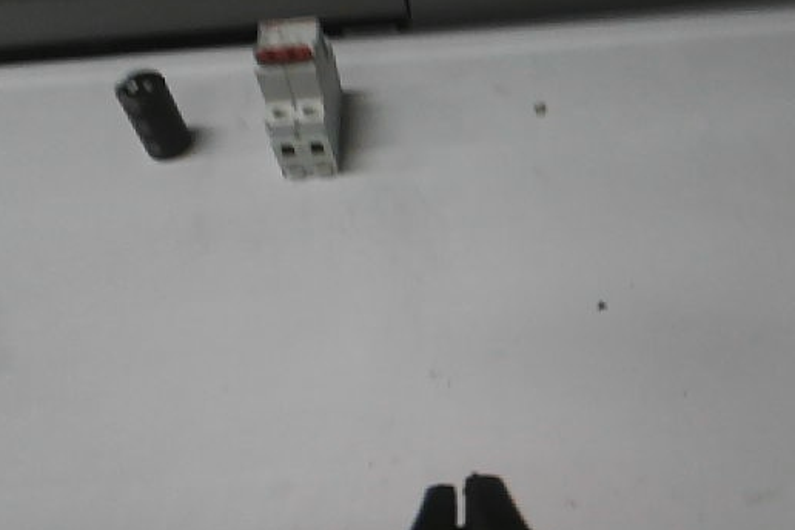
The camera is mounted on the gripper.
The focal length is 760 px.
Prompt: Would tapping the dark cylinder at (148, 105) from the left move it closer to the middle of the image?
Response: yes

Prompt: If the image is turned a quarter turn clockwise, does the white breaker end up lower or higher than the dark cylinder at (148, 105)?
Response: lower

